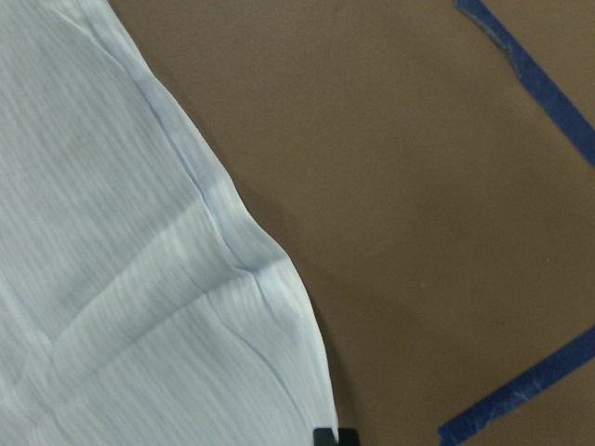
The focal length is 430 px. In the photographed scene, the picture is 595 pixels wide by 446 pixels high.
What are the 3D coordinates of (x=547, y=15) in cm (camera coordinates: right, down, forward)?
(10.2, -8.5, 17.6)

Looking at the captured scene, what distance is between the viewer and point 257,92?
0.199 metres

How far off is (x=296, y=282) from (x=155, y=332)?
73 mm

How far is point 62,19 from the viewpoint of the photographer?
21.4 centimetres

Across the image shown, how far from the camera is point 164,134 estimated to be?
0.205 meters

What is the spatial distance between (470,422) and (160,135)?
188 millimetres

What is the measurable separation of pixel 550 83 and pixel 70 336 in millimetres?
247

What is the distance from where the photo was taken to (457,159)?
18.2cm

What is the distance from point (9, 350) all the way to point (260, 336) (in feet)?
0.436

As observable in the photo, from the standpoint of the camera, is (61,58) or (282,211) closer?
(282,211)

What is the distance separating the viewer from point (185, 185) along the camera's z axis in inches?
7.99

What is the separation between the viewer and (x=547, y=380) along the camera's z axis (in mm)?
173

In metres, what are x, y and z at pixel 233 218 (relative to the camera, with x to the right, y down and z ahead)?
(-0.030, -0.001, 0.198)

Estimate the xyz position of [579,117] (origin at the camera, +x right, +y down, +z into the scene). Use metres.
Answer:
(0.113, -0.042, 0.173)

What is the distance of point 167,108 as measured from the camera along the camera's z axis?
0.206 metres

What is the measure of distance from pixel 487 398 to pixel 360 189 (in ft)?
0.333

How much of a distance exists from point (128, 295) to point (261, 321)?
68 millimetres

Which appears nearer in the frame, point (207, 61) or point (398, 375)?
point (398, 375)

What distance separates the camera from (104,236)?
21.1 cm

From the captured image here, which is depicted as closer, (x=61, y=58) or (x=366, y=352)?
(x=366, y=352)

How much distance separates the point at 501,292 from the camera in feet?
0.581
